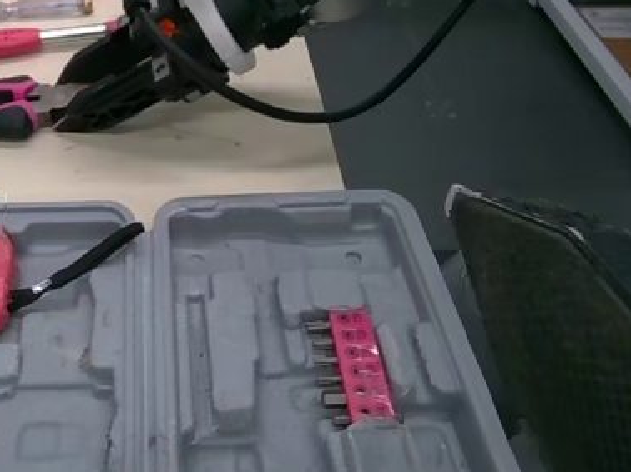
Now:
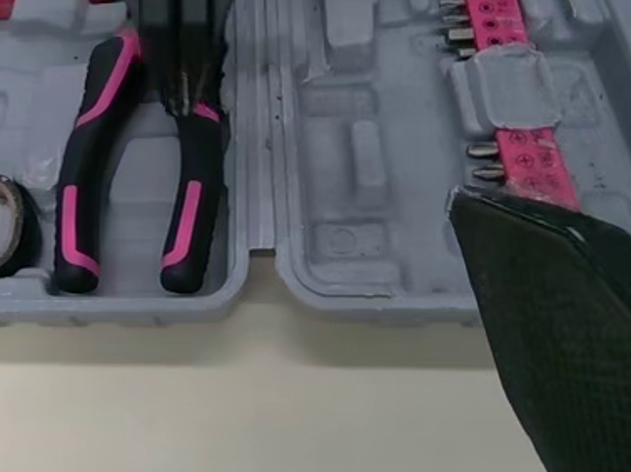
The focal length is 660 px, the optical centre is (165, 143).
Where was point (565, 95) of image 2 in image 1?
[431, 462]
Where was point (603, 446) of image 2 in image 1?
on the gripper
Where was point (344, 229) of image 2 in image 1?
out of view
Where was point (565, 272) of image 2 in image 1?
on the gripper
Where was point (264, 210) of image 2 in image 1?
out of view
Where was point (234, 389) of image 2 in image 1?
out of view
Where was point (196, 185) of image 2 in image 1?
out of view
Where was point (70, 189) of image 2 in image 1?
out of view
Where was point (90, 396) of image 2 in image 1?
out of view
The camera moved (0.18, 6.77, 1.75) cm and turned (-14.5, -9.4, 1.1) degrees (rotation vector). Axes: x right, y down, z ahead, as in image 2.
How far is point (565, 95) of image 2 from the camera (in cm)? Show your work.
In image 1: (431, 462)
Lens distortion: small
With the camera's turn undone = (431, 462) rotated by (14.5, 9.4, -1.1) degrees = (542, 286)
Parallax in y = 286 - 95 = 191 px
Pixels from centre = 286 - 143 = 143 px
Depth = (focal length × move down - pixels from centre × move ahead) / parallax = (660 × 6.77 - 143 × 1.75) / 191 = (4468.2 - 250.25) / 191 = 4217.95 / 191 = 22.1 cm
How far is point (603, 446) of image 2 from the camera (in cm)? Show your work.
In image 1: it moves with the camera, so can't triangulate
Depth ≈ 6.6 cm
